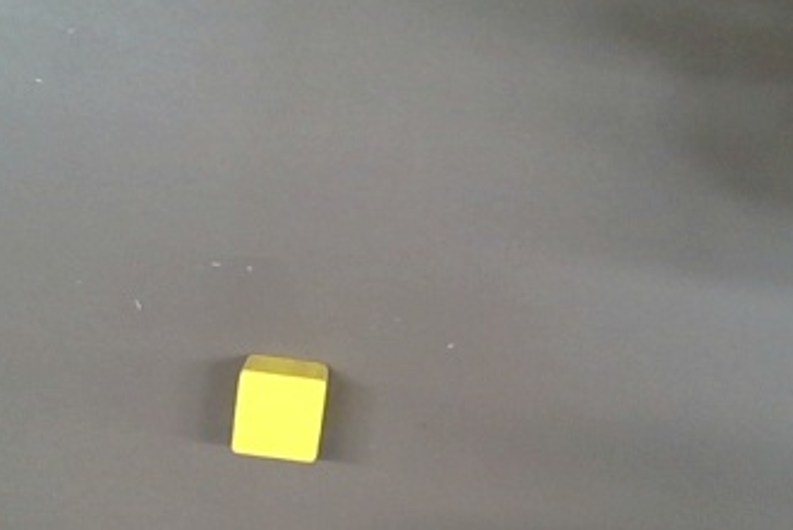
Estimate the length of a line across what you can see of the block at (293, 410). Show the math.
Real size ≈ 5.2 cm
Edge pixels: (235, 403), (326, 414)
Apparent size = √((326 − 235)² + (414 − 403)²) = 92 px
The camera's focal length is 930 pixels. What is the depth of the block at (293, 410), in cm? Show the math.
Distance = focal length × real size / apparent size = 930 × 5.2 / 92 = 52.6 cm
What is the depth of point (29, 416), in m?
0.586
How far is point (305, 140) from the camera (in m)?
0.550
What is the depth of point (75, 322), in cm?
57.4
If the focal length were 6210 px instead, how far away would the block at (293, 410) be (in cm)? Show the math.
Distance = focal length × real size / apparent size = 6210 × 5.2 / 92 = 351.0 cm
